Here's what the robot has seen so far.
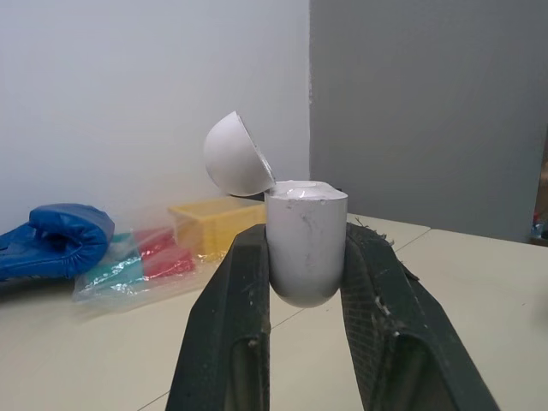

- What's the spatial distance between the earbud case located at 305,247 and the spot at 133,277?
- Measured point to point, the earbud case located at 305,247 and the spot at 133,277 are 431 mm apart.
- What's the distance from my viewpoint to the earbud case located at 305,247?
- The image puts the earbud case located at 305,247 at a depth of 79 mm.
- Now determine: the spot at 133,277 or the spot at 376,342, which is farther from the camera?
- Between the spot at 133,277 and the spot at 376,342, the object deeper in the scene is the spot at 133,277.
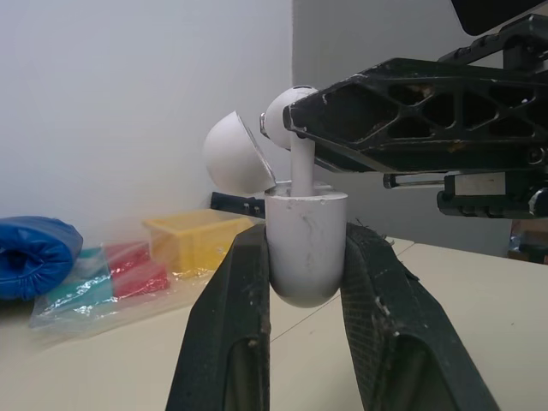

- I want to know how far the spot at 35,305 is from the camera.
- The estimated depth of the spot at 35,305 from the camera is 402 mm.
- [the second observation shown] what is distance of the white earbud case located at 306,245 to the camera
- The estimated depth of the white earbud case located at 306,245 from the camera is 77 mm.
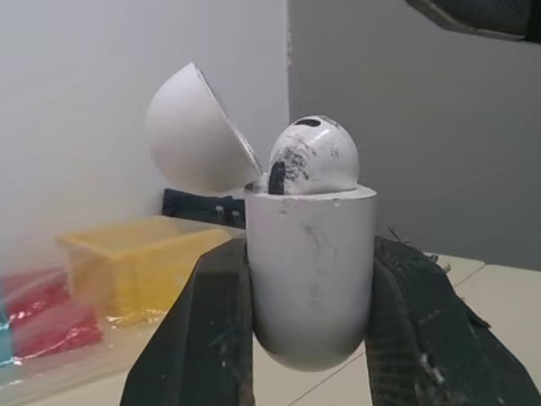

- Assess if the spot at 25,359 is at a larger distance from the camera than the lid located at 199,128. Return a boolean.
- True
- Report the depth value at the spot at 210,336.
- The spot at 210,336 has a depth from the camera of 67 mm.
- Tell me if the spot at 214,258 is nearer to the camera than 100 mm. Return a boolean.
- True
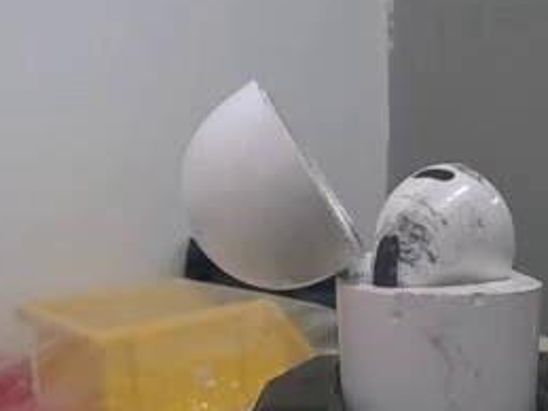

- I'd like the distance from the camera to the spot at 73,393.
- The camera's distance to the spot at 73,393 comes out to 524 mm.
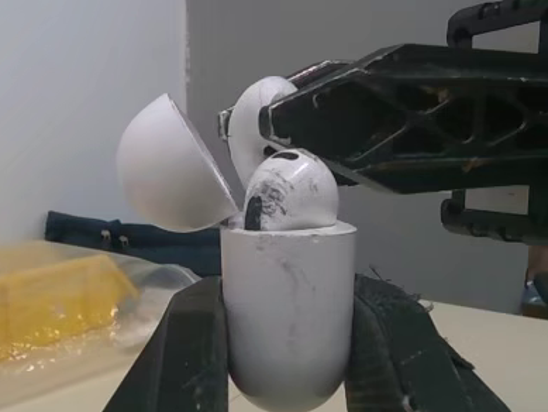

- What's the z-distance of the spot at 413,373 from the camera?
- From the lens, the spot at 413,373 is about 66 mm away.
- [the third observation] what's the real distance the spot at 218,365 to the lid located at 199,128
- Measured point to point, the spot at 218,365 and the lid located at 199,128 are 36 mm apart.
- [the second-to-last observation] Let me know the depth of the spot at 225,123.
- The distance from the camera to the spot at 225,123 is 86 mm.
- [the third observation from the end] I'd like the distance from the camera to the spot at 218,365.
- The spot at 218,365 has a depth from the camera of 63 mm.
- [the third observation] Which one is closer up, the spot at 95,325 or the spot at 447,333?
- Looking at the spot at 95,325 and the spot at 447,333, the camera sits closer to the spot at 447,333.
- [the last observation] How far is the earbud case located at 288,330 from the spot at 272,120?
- Taking depth into account, the earbud case located at 288,330 and the spot at 272,120 are 47 mm apart.
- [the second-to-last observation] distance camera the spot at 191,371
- The z-distance from the camera to the spot at 191,371 is 555 mm.
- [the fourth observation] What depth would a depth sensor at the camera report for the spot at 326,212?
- Along the camera's viewing axis, the spot at 326,212 is 83 mm out.
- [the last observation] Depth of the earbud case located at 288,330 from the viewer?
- The depth of the earbud case located at 288,330 is 77 mm.
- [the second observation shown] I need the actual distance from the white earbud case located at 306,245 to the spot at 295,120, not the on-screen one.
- From the white earbud case located at 306,245 to the spot at 295,120 it is 29 mm.
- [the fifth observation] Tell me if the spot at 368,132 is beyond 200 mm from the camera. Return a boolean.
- False
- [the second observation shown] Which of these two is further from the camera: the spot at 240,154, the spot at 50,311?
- Comparing the spot at 240,154 with the spot at 50,311, the object at greater depth is the spot at 50,311.
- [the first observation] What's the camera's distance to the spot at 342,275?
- The camera is separated from the spot at 342,275 by 85 mm.
